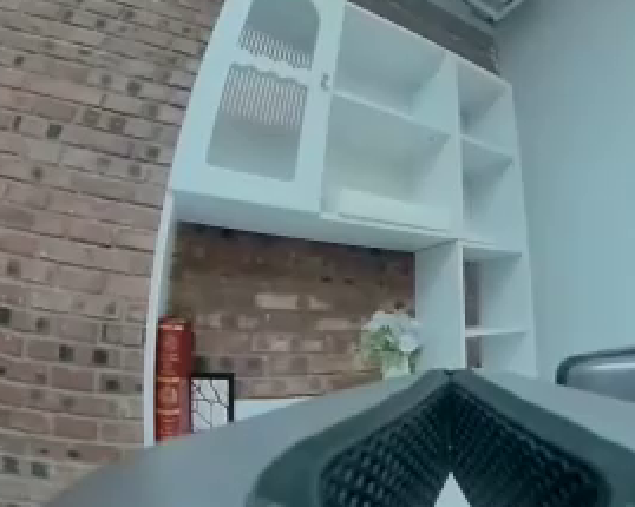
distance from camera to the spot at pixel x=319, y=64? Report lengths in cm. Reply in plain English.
Depth: 81.5 centimetres.
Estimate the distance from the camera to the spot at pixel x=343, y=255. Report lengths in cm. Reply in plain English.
It's roughly 113.0 centimetres from the lens.
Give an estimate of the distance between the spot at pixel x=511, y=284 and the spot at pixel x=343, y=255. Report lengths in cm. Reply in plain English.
It comes to 54.9 centimetres.
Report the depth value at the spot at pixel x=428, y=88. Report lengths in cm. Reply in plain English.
109.2 centimetres from the camera.
